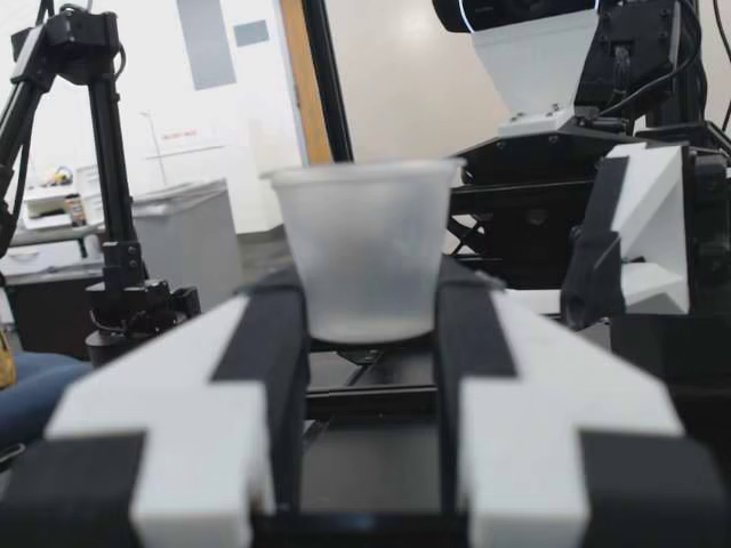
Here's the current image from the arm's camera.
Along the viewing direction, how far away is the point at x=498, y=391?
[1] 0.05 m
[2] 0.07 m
2
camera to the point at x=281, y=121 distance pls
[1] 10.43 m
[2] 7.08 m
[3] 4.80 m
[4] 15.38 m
3
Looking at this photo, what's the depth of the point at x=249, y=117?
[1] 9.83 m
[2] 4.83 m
2
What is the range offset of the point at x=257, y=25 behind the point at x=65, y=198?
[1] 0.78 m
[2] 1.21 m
1
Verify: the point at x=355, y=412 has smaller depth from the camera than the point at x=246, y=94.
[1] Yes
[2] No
1
